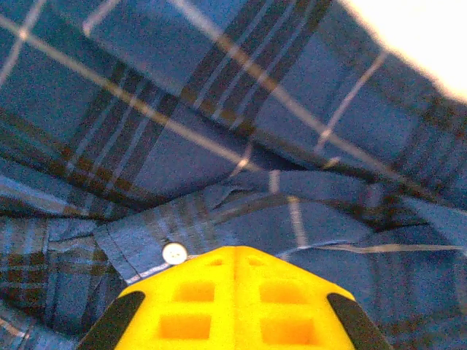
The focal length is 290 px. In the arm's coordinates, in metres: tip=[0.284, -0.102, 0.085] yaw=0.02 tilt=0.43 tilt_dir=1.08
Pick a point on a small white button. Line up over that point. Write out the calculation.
Small white button: pixel (174, 252)
Going straight down, the gripper lands at: (214, 219)
Gap right in the picture ≈ -0.020 m
Gap up in the picture ≈ -0.019 m
Picture right, in the arm's axes = (cos(yaw), sin(yaw)) = (cos(0.02), sin(0.02)) = (1.000, 0.020)
Picture up, in the arm's axes = (-sin(yaw), cos(yaw)) = (-0.020, 1.000)
Move = gap right × picture right + gap up × picture up = -0.020 × (1.000, 0.020) + (-0.019) × (-0.020, 1.000) = (-0.020, -0.019) m
Target = tip + move = (0.284, -0.102) + (-0.020, -0.019) = (0.264, -0.121) m
Distance to move = √((-0.020)² + (-0.019)²) = 0.028 m
Lined up before moving (within 0.02 m)? 0.028 ≥ 0.02, so no
